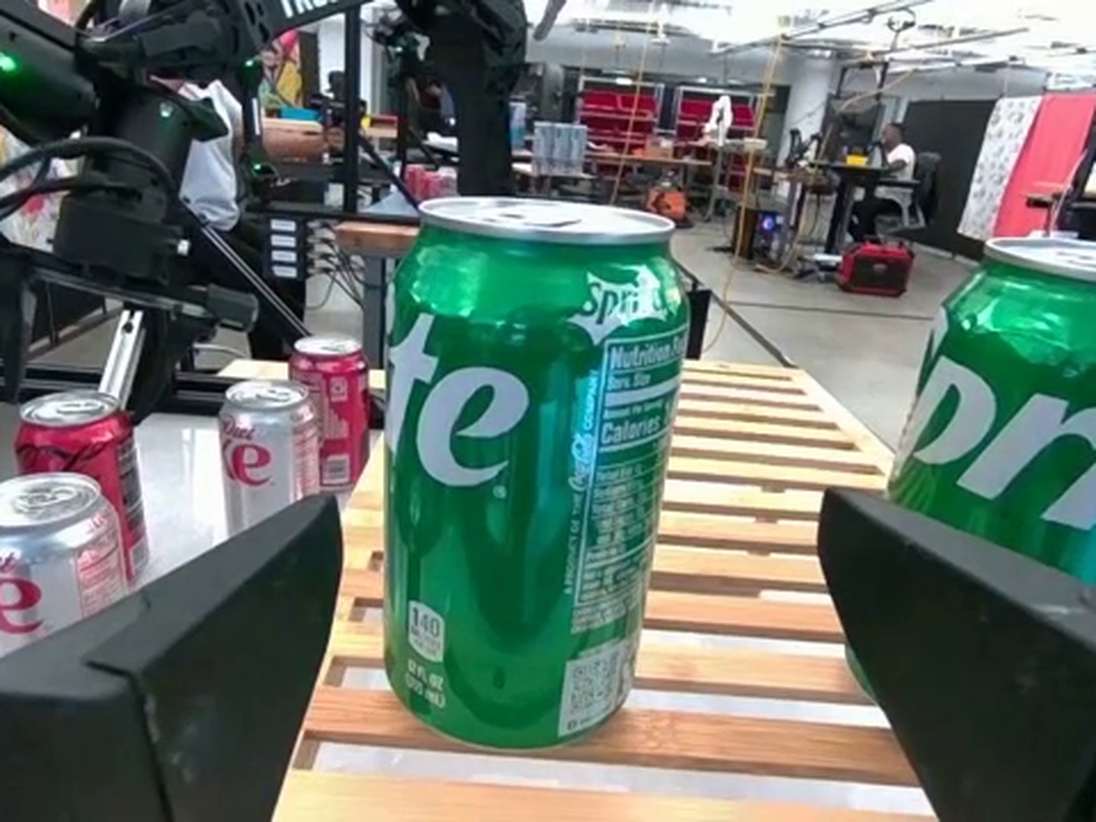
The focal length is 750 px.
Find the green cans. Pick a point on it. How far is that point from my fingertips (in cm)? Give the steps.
Where the fingertips would meet: pixel (586, 537), depth ≈ 10.9 cm
Green cans: pixel (528, 466), depth ≈ 14.8 cm
Ahead = object depth − fingertip depth = 14.8 − 10.9 = 3.9 cm
Right of the fingertips ≈ -0.8 cm
Down from the fingertips ≈ -0.7 cm
Straight-line distance = √(ahead² + right² + down²) = √(3.9² + (-0.8)² + (-0.7)²) = 4.0 cm
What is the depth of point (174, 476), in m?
0.660
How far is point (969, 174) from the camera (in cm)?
500.6
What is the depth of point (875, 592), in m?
0.093
